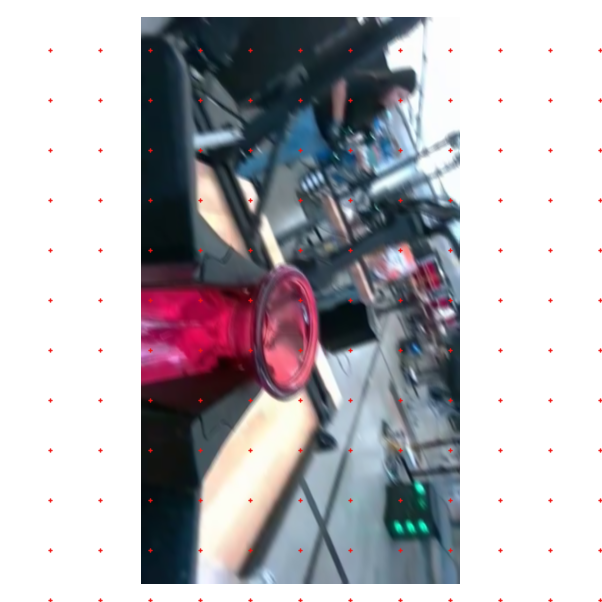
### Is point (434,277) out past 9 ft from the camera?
yes

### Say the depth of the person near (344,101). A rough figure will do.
7 ft

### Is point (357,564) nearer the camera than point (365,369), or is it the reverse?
point (357,564)

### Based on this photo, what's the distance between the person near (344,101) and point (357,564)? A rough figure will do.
12 ft

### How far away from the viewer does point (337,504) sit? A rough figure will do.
8 ft

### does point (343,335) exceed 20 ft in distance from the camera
no

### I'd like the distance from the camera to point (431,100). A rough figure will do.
11 ft

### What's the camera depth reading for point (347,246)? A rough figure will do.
2 ft

